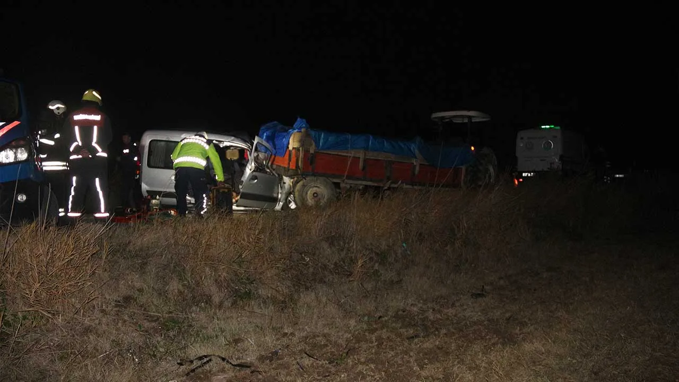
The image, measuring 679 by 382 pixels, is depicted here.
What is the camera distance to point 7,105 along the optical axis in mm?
5824

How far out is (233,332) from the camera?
181 inches

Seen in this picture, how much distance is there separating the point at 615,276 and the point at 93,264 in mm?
5745

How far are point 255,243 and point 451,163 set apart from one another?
7090 millimetres

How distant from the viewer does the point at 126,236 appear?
554 cm

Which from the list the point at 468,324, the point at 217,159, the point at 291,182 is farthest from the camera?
the point at 291,182

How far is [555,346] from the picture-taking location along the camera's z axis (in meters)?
4.32

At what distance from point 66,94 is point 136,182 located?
56.0 ft

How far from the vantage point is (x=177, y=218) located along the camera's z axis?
246 inches

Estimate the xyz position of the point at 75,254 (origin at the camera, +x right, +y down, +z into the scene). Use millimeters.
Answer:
(-2106, 509, 4465)

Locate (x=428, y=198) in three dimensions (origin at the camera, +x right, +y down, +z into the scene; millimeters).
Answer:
(1296, 112, 8180)

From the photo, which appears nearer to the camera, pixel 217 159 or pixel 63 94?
pixel 217 159

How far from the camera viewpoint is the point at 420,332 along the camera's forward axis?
4.86 metres

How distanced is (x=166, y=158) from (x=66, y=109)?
1.87 m

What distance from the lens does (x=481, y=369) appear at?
399cm

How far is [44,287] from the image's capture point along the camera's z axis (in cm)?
421

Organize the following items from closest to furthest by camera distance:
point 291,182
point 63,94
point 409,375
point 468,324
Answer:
point 409,375 < point 468,324 < point 291,182 < point 63,94

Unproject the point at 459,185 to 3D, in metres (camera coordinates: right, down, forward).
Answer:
(2.63, -0.11, 12.28)

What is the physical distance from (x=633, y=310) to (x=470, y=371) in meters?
2.25

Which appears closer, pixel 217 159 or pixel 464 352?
pixel 464 352

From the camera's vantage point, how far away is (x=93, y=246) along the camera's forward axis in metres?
4.83

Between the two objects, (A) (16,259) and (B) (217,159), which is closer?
(A) (16,259)

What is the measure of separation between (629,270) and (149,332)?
18.7 ft
